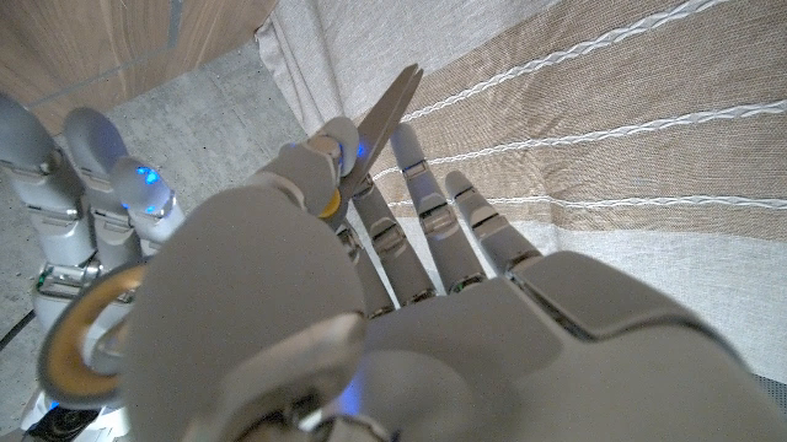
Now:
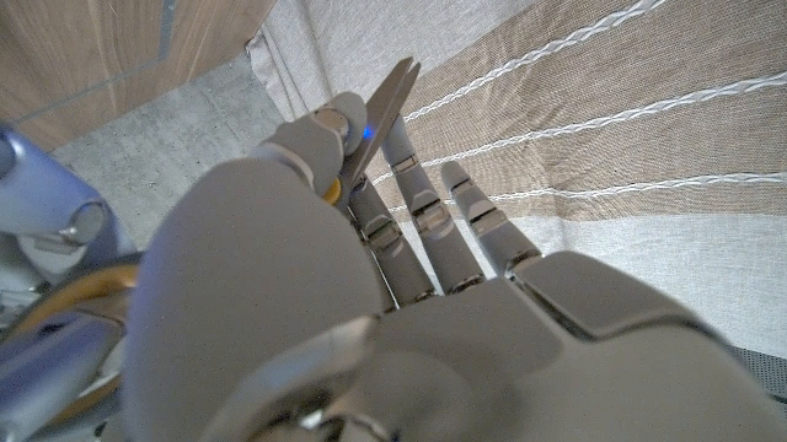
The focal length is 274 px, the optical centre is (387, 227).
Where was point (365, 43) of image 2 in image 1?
[372, 39]
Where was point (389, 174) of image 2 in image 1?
[393, 170]
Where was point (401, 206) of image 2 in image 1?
[403, 201]
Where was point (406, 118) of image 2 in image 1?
[409, 116]
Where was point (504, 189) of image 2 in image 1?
[503, 193]
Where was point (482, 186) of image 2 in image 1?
[482, 188]
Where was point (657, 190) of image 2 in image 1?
[650, 206]
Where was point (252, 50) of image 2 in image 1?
[261, 38]
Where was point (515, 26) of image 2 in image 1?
[519, 34]
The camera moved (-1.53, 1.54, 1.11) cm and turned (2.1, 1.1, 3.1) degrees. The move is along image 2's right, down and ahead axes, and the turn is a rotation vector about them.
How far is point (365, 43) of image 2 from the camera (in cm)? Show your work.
Same point in image 1: (372, 39)
Lens distortion: small, but non-square pixels can throw off triangulation
Depth: about 52.5 cm
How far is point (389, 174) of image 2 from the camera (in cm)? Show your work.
Same point in image 1: (393, 170)
Lens distortion: small
Corrected for the turn = (393, 170) rotated by (-2.1, -1.1, -3.1) degrees = (385, 180)
Shift in y = 180 - 174 = 6 px, too small to triangulate
Depth: about 74.6 cm
